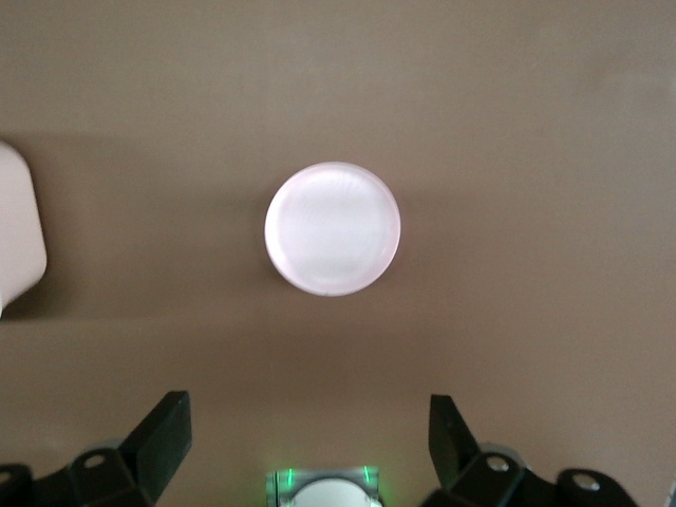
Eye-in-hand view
the surface at column 127, row 388 camera depth = 24.9in
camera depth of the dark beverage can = no dark beverage can in this image
